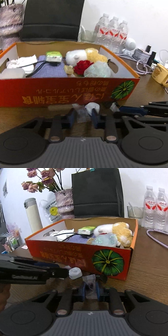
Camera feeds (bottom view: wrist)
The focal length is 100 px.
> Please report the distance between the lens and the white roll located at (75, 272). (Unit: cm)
19.3
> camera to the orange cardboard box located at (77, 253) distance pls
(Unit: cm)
18.4
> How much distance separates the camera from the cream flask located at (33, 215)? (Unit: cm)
39.8
